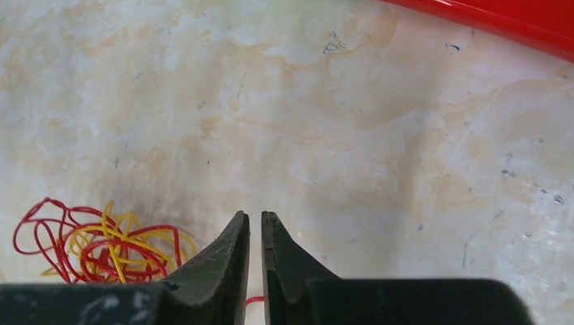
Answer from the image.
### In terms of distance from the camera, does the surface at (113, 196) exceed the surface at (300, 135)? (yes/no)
Yes.

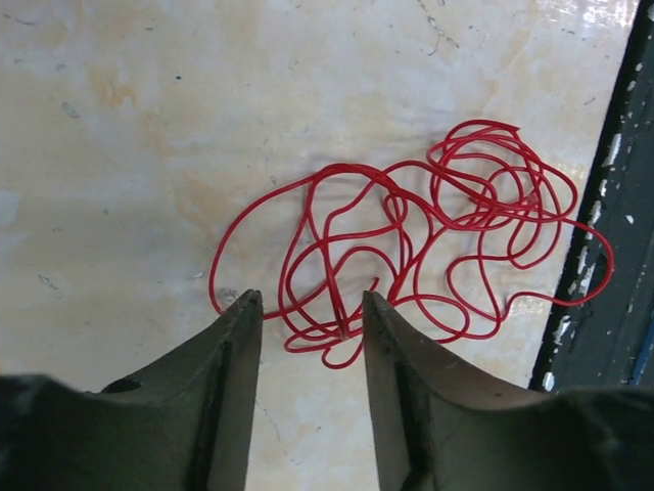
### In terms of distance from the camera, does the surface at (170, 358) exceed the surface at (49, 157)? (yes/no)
No.

